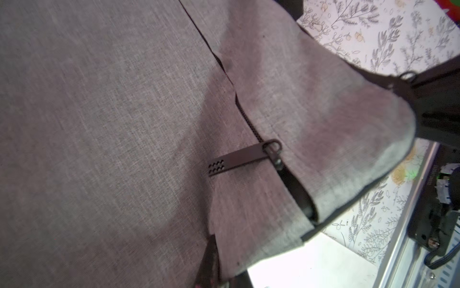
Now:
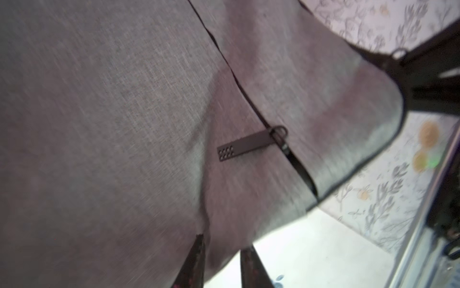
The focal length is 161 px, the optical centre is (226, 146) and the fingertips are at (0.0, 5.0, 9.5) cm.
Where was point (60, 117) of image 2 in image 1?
[60, 132]
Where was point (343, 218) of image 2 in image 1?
[327, 229]
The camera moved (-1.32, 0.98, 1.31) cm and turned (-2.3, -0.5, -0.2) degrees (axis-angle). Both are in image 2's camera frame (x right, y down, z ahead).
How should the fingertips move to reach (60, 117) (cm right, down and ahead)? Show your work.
Same point in image 1: (60, 132)
Lens distortion: small, but non-square pixels can throw off triangulation
Estimated depth ≈ 10.5 cm
Right of the camera = (x − centre x) × depth / focal length = (60 − 226) × 10.5 / 161 = -10.8 cm
Down from the camera = (y − centre y) × depth / focal length = (117 − 146) × 10.5 / 161 = -1.9 cm
Offset = (right, down, depth) − fingertips = (-10.8, -1.9, 10.5) − (0.0, 5.0, 9.5) = (-10.8, -6.9, 1.0) cm
Between the fingers? no
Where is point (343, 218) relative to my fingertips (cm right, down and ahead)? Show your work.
Same point in image 1: (327, 229)
Lens distortion: small
Without the rotation = (327, 229) rotated by (2.3, 0.5, 0.2) degrees = (327, 222)
Shift in x = 327 − 343 = -16 px
Pixels from centre = 327 − 226 = 101 px
Depth = (focal length × move right − pixels from centre × move ahead) / shift = (161 × (-1.32) − 101 × 1.31) / (-16) = (-212.52 − 132.31) / (-16) = -344.83 / (-16) = 21.6 cm
Right of the camera ≈ 15.9 cm
Down from the camera ≈ 9.1 cm
Offset = (right, down, depth) − fingertips = (15.9, 9.1, 21.6) − (0.0, 5.0, 9.5) = (15.9, 4.1, 12.1) cm
Between the fingers? no
